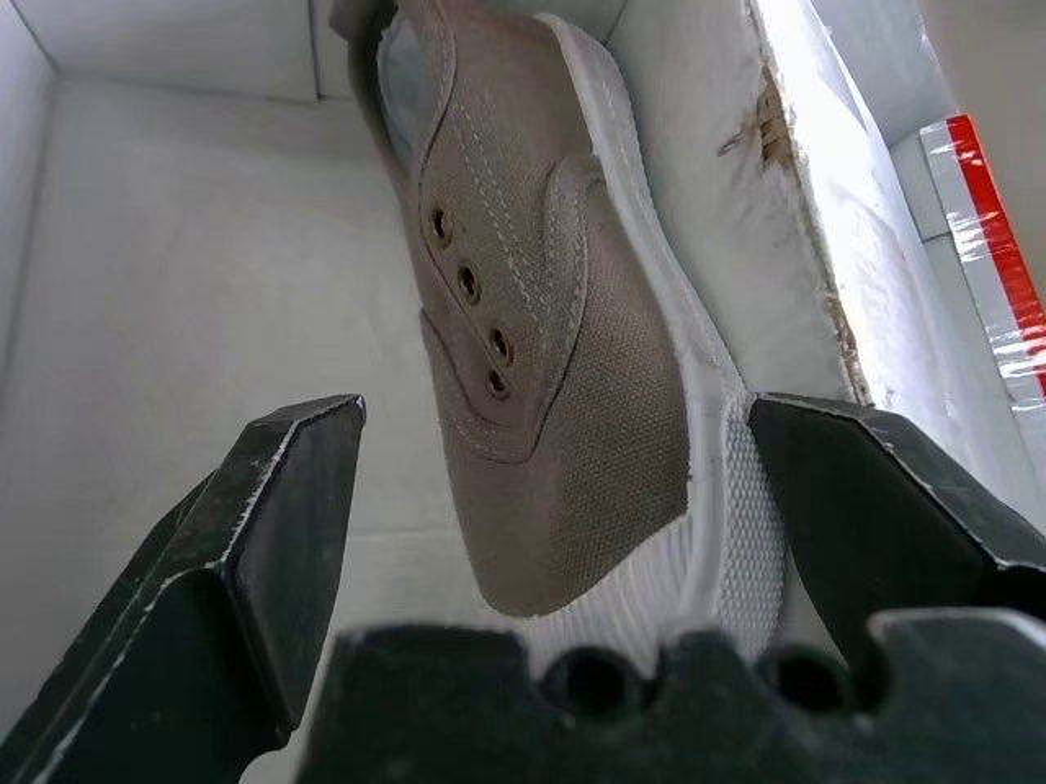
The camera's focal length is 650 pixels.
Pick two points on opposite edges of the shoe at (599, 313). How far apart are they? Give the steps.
Actual size ≈ 4.7 cm
Edges: (430, 357), (692, 290)
Apparent size = sqrt((692 - 430)^2 + (357 - 290)^2) = 270 px
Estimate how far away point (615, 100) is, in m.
0.126
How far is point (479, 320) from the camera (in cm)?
11.2
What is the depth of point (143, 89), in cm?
17.9
